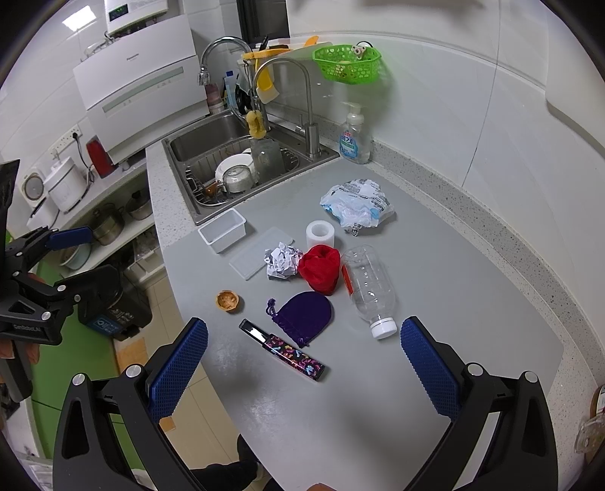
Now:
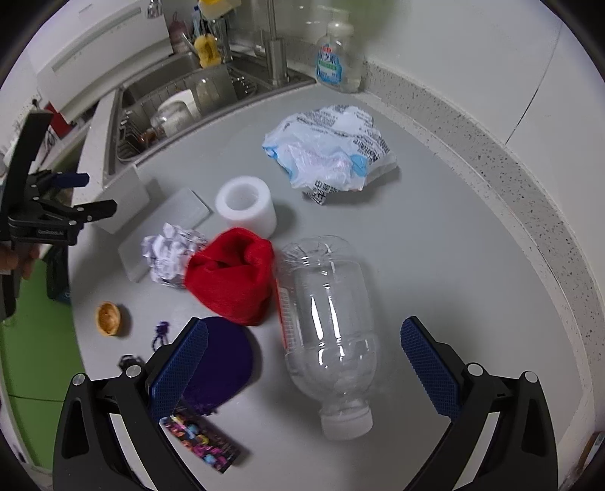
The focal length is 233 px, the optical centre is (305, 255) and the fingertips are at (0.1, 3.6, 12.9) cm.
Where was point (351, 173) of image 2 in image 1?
[371, 218]
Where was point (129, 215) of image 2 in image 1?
[232, 242]
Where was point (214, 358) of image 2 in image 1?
[308, 312]
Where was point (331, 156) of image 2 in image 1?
[360, 210]
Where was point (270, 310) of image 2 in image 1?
[336, 287]
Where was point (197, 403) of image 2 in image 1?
[299, 337]
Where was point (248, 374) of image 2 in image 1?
[328, 319]
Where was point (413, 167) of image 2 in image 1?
[404, 211]
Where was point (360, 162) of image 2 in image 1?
[375, 212]
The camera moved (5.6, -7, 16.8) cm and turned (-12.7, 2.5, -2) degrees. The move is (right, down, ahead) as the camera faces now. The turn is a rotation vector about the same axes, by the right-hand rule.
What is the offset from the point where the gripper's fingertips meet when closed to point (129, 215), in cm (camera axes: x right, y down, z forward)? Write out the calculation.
In image 1: (232, 242)
Lens distortion: too large to triangulate
Depth by eye ≈ 20.9 cm
Right of the camera ≈ -20.3 cm
Down from the camera ≈ -4.7 cm
From the fingertips = (right, down, depth) − fingertips = (-20.3, -4.7, 20.9) − (0.1, 3.6, 12.9) = (-20.4, -8.3, 8.0) cm
Between the fingers? no
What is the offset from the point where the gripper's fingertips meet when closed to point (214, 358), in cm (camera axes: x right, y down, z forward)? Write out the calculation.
In image 1: (308, 312)
Lens distortion: too large to triangulate
Depth by eye ≈ 15.2 cm
Right of the camera ≈ -6.8 cm
Down from the camera ≈ 7.7 cm
From the fingertips = (right, down, depth) − fingertips = (-6.8, 7.7, 15.2) − (0.1, 3.6, 12.9) = (-6.9, 4.1, 2.3) cm
Between the fingers? no
